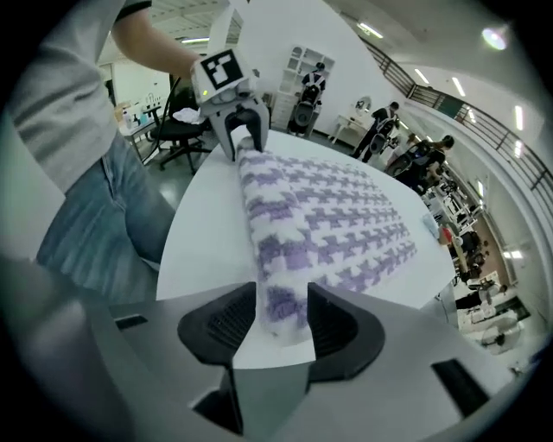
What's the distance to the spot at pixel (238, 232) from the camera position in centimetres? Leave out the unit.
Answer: 15.6
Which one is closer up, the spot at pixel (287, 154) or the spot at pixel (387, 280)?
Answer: spot at pixel (387, 280)
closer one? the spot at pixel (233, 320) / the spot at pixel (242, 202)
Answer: spot at pixel (233, 320)
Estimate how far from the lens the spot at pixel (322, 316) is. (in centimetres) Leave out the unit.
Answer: 7.8
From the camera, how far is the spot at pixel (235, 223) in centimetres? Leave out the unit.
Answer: 16.2
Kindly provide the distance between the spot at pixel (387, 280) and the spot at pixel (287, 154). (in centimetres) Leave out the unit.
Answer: 33.9
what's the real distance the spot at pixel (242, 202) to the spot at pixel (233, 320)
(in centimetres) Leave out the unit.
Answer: 14.7
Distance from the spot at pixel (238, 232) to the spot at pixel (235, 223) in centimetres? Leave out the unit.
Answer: 1.4
